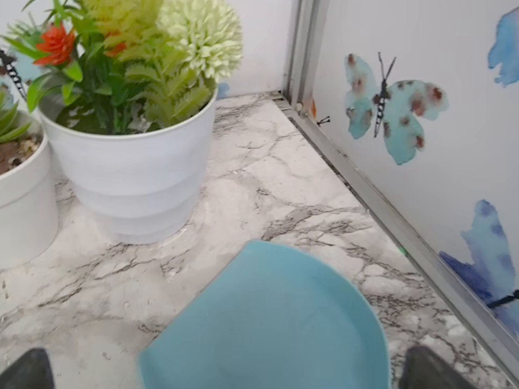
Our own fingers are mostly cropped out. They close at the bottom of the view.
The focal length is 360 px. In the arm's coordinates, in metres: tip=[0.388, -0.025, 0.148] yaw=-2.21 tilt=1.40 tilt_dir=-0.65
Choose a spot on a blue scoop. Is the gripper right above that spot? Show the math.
Blue scoop: at (286, 303)
Where the gripper would land: below the picture
Error right in the picture ≈ 0.052 m
Error up in the picture ≈ 0.108 m
Picture right, in the arm's axes = (cos(yaw), sin(yaw)) = (cos(-2.21), sin(-2.21)) = (-0.597, -0.803)
Picture up, in the arm's axes = (-sin(yaw), cos(yaw)) = (0.803, -0.597)
Move = error right * picture right + error up * picture up = 0.052 * (-0.597, -0.803) + 0.108 * (0.803, -0.597) = (0.056, -0.106) m
Target = tip + move = (0.388, -0.025) + (0.056, -0.106) = (0.444, -0.131) m
Length of the move = sqrt(0.056^2 + (-0.106)^2) = 0.120 m
Lined up (within 0.02 m)? 0.120 >= 0.02, so no
